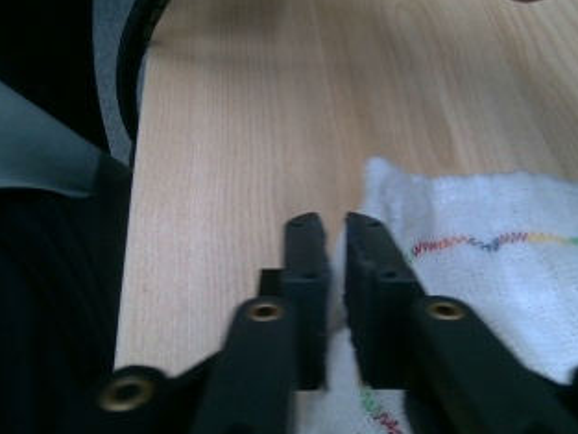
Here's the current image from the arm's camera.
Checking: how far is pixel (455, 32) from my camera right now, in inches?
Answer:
About 8.1 in from the camera.
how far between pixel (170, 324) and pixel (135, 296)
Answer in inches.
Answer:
It comes to 0.6 in.
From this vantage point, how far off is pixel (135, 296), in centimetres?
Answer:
13.4 cm.
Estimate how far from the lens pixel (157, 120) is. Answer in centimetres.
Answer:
Its depth is about 16.9 cm.
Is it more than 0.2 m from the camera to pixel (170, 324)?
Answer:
No.
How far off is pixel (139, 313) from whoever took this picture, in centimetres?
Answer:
Pixel (139, 313) sits about 13.2 cm away.
